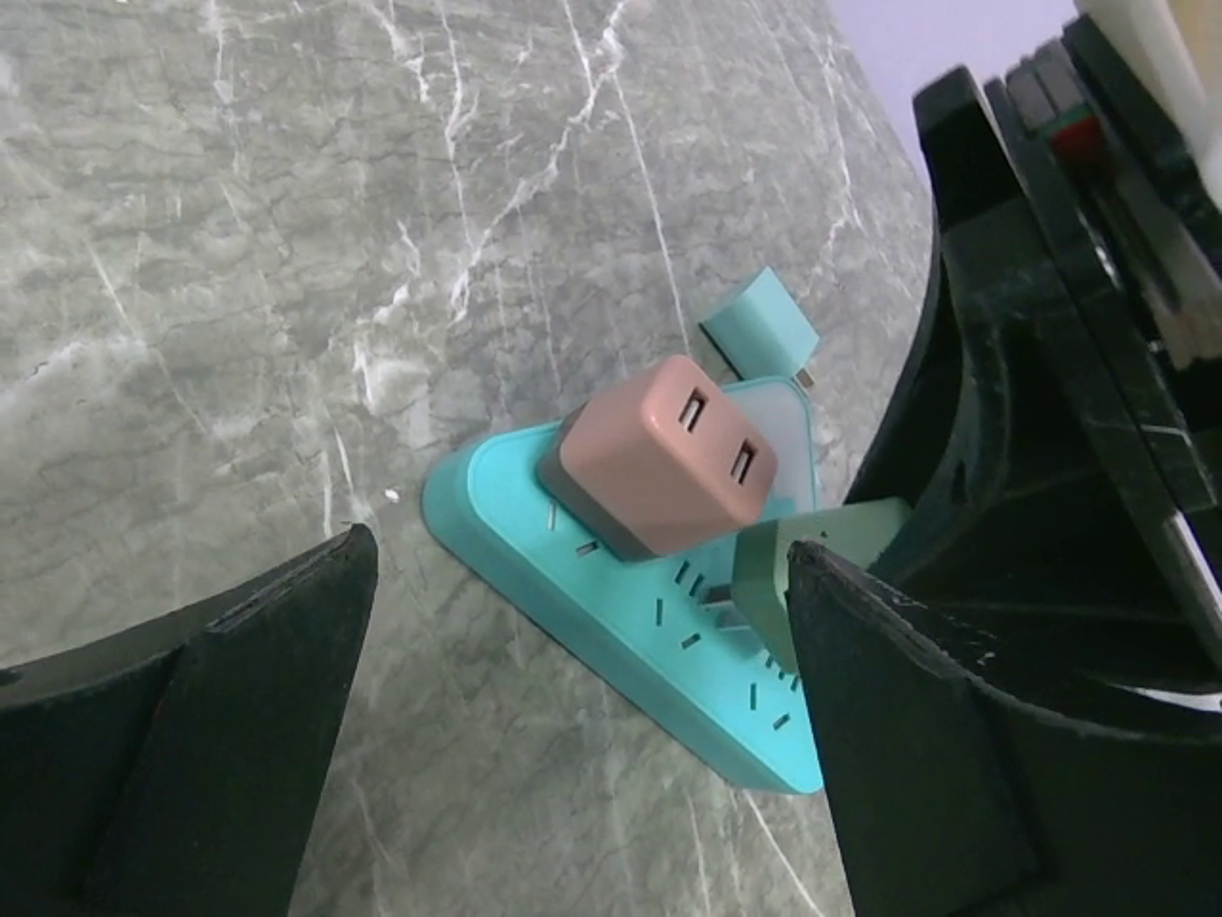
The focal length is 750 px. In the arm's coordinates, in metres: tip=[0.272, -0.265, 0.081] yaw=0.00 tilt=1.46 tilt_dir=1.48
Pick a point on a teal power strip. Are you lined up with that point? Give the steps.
Teal power strip: at (634, 621)
Spot straight below the gripper: (578, 552)
Offset right in the image ≈ 0.048 m
Offset up in the image ≈ 0.006 m, ignoring height (the point only appears below the landing spot because of the viewpoint)
Image right, in the arm's axes = (cos(yaw), sin(yaw)) = (cos(0.00), sin(0.00)) = (1.000, 0.000)
Image up, in the arm's axes = (-sin(yaw), cos(yaw)) = (0.000, 1.000)
Move = offset right * image right + offset up * image up = 0.048 * (1.000, 0.000) + 0.006 * (0.000, 1.000) = (0.048, 0.006) m
Goal = tip + move = (0.272, -0.265) + (0.048, 0.006) = (0.320, -0.259) m
Length of the move = sqrt(0.048^2 + 0.006^2) = 0.048 m
Lined up (within 0.02 m)? 0.048 >= 0.02, so no
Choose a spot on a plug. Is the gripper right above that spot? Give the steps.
Plug: at (659, 463)
Spot straight below the gripper: (578, 552)
Offset right in the image ≈ 0.016 m
Offset up in the image ≈ 0.023 m
Image right, in the arm's axes = (cos(yaw), sin(yaw)) = (cos(0.00), sin(0.00)) = (1.000, 0.000)
Image up, in the arm's axes = (-sin(yaw), cos(yaw)) = (0.000, 1.000)
Move = offset right * image right + offset up * image up = 0.016 * (1.000, 0.000) + 0.023 * (0.000, 1.000) = (0.016, 0.023) m
Goal = tip + move = (0.272, -0.265) + (0.016, 0.023) = (0.288, -0.242) m
Length of the move = sqrt(0.016^2 + 0.023^2) = 0.028 m
Lined up (within 0.02 m)? 0.028 >= 0.02, so no
